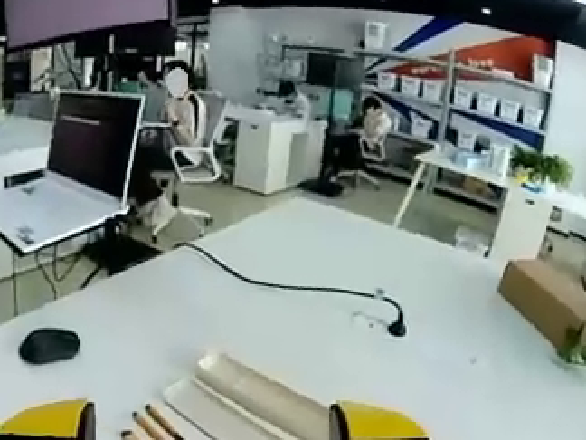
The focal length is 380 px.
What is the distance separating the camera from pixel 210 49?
6206 mm

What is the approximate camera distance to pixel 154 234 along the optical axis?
2.659 meters

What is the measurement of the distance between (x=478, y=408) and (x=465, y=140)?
5184 mm

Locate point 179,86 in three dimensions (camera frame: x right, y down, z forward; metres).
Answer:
(-0.704, -0.886, 2.322)

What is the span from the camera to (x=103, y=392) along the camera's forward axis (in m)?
0.444

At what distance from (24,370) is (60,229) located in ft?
0.987

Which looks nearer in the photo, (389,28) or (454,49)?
(454,49)

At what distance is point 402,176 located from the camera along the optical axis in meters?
5.299

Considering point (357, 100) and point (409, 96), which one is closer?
point (357, 100)

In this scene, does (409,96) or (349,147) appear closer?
(349,147)

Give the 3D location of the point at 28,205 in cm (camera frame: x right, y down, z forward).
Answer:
(-58.9, -3.9, 71.4)

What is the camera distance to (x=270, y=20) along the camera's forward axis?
20.865ft

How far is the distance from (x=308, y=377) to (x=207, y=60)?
21.772 feet

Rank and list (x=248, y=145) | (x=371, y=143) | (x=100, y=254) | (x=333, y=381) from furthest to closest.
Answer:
(x=371, y=143) → (x=248, y=145) → (x=100, y=254) → (x=333, y=381)

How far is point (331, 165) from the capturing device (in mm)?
4824

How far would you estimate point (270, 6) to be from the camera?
6210 mm

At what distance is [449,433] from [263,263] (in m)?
0.565

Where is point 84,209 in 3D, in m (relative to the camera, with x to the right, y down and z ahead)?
(-0.443, -0.027, 0.733)

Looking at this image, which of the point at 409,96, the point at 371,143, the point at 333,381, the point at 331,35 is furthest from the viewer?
the point at 331,35

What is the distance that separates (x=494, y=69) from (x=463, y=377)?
5.475 metres

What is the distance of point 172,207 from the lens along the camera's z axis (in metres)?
2.795

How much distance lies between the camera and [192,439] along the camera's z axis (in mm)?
409

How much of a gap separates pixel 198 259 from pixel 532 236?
267.0cm
